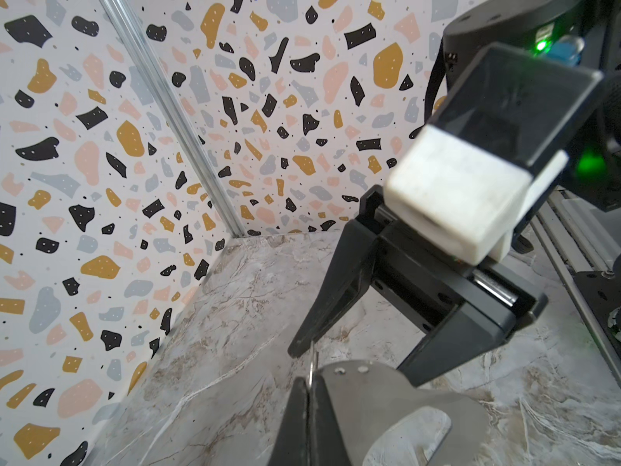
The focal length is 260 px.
Between the spot at [81, 246] and the spot at [239, 29], the one that lies farther from the camera is the spot at [239, 29].
For the spot at [157, 413] versus the spot at [446, 115], the deeper object is the spot at [157, 413].
Measured from the camera, the closer of the spot at [496, 23] and the spot at [102, 338] is the spot at [496, 23].
Looking through the camera, the spot at [59, 244] is about 42.2 centimetres away.
As the crow flies, the spot at [157, 413] to the spot at [239, 29] is 67.3 centimetres.
The spot at [446, 115] lies at a distance from the spot at [102, 338] of about 61.4 centimetres.
